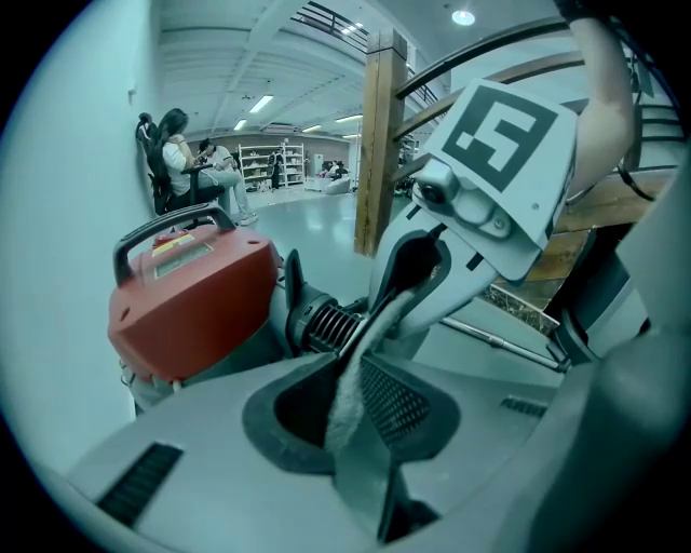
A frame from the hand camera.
**From where this photo was taken, how far away is pixel <329, 280>? A rough figure will do. Spell it out.**
eight hundred twenty-two millimetres

**What's the distance between pixel <411, 297> and pixel <221, 240>? A rough figure will do. Spell it out.**
one hundred ninety-nine millimetres

**Is pixel <325, 319> farther from the camera than pixel <392, 126>, or is it the other way around?**
pixel <392, 126>

**Identify whichever of pixel <221, 240> and pixel <296, 211> lies farther from the camera.**
pixel <296, 211>

**How far does pixel <296, 280> lie from the point of view of this shot? A rough figure will do. Spell it out.**
one hundred forty-six millimetres

**Estimate the distance from the camera to pixel <411, 297>. A rough figure will do. Spell it out.**
one hundred thirty-nine millimetres

